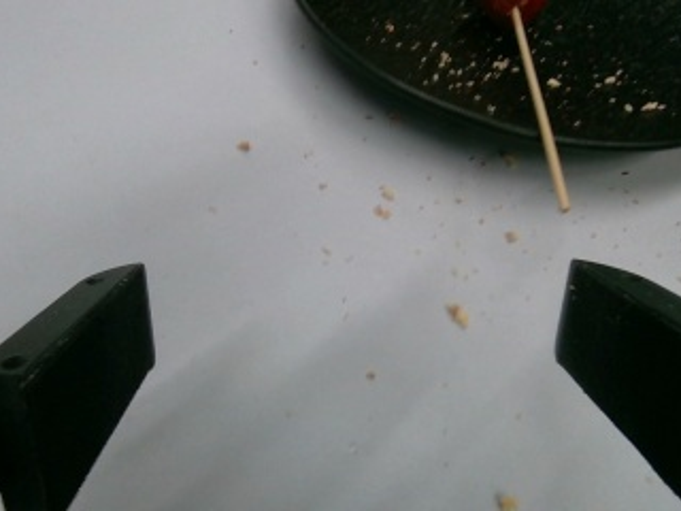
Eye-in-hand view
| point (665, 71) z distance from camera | 19.7 centimeters |
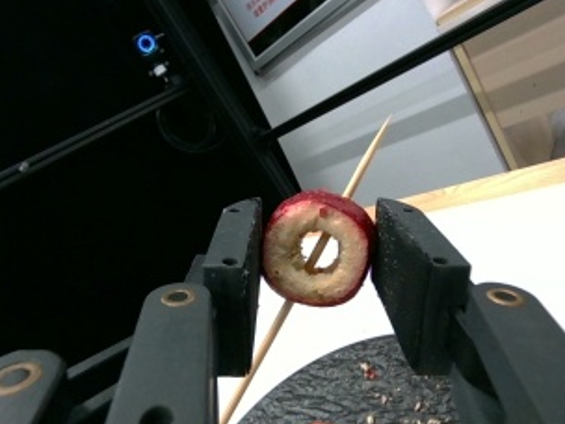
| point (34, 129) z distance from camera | 121.5 centimeters |
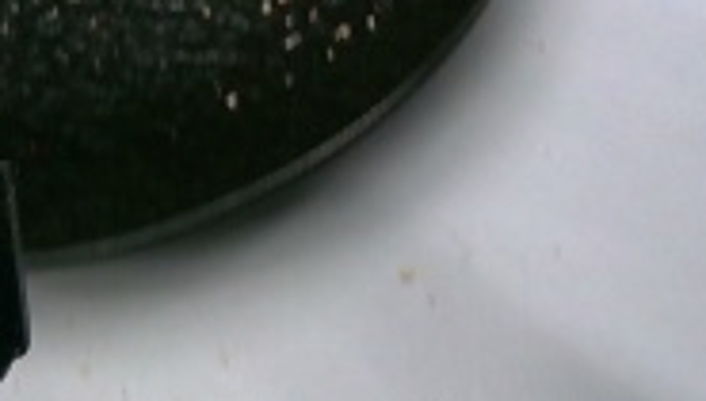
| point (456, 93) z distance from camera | 19.3 centimeters |
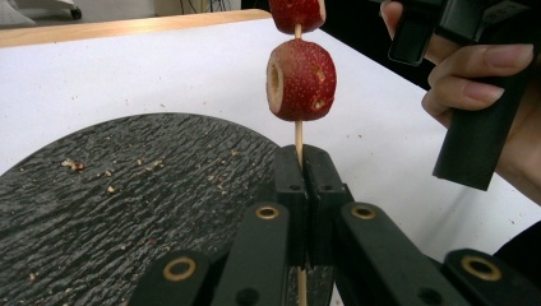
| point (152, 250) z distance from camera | 16.7 centimeters |
